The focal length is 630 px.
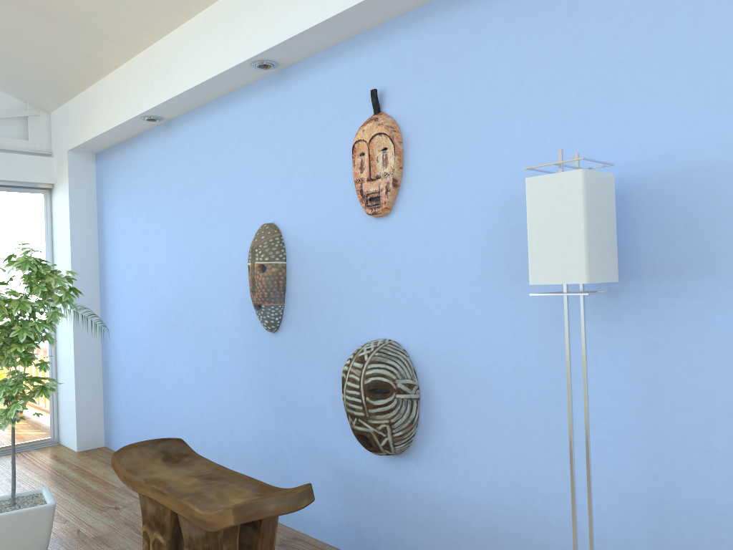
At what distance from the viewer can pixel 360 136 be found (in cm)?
256

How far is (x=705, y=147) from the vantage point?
167cm

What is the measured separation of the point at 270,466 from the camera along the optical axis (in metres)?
3.17

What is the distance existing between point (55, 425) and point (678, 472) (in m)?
4.59

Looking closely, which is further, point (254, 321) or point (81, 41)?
point (81, 41)

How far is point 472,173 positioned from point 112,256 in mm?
3241

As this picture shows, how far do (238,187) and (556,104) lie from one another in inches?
73.1

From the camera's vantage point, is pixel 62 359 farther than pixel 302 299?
Yes

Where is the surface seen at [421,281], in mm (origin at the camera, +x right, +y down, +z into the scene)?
(210, 26, 2409)

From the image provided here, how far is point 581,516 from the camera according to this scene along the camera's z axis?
6.40ft

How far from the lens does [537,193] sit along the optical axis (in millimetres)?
1755

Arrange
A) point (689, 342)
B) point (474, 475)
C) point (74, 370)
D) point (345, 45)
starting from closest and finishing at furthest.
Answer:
point (689, 342)
point (474, 475)
point (345, 45)
point (74, 370)

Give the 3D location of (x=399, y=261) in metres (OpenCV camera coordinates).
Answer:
(0.13, -0.05, 2.49)

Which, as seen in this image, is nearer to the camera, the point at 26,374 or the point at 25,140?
the point at 26,374

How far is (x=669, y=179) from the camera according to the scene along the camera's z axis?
174 centimetres

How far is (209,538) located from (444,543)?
85 cm

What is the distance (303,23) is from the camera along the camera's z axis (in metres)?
2.58

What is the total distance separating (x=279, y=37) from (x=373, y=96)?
0.53 meters

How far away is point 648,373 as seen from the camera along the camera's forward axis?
179 centimetres

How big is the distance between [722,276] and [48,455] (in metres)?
4.54

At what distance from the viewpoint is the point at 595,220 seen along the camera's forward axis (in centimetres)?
169

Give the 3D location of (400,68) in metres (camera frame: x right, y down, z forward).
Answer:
(0.13, -0.80, 2.47)

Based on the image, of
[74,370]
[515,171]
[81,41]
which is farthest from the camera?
[74,370]
